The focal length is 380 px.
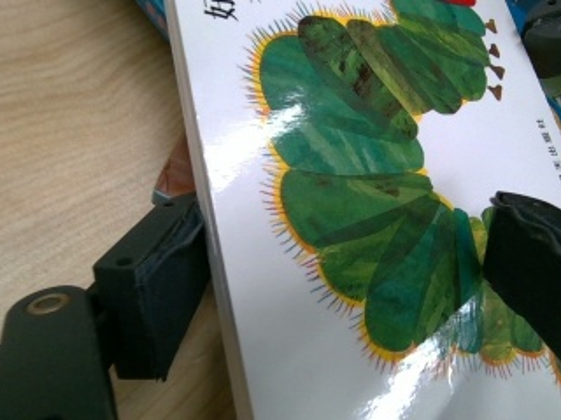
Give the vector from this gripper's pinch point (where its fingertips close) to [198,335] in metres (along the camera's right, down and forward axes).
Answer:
(-0.042, 0.029, 0.000)

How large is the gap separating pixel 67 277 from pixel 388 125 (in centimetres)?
9.4

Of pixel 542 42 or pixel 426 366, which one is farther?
pixel 542 42

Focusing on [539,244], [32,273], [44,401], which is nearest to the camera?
[44,401]

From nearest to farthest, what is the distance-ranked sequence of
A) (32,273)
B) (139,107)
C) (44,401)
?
(44,401), (32,273), (139,107)

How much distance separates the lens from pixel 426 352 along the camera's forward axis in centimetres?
8.1

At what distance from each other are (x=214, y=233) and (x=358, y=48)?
0.201ft

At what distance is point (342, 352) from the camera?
0.245 ft

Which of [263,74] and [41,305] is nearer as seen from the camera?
[41,305]

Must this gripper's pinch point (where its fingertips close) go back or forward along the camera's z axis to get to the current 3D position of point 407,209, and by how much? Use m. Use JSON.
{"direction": "back", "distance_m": 0.024}

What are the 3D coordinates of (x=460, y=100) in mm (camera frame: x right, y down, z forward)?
(52, -32, 106)

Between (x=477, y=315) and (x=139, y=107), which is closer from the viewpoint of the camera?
(x=477, y=315)

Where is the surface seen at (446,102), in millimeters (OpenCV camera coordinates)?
(47, -30, 104)

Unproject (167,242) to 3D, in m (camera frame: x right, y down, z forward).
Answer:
(-0.020, 0.006, 0.070)

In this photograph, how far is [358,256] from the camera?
0.082m

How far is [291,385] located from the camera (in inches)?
2.76

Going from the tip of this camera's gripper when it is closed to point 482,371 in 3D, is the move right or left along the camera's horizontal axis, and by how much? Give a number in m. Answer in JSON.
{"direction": "right", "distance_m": 0.028}

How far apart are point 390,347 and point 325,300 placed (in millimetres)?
18

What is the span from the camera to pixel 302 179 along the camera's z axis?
0.269ft

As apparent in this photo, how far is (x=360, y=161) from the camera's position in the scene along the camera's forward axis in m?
0.088

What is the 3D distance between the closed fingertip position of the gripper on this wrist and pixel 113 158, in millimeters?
73

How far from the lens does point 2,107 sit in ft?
0.370

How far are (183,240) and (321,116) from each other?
4.2 centimetres

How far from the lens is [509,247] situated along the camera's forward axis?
7.9 cm

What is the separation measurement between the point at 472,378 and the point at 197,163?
7.8 centimetres

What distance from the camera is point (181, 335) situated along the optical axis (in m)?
0.075

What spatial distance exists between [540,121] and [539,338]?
72 millimetres
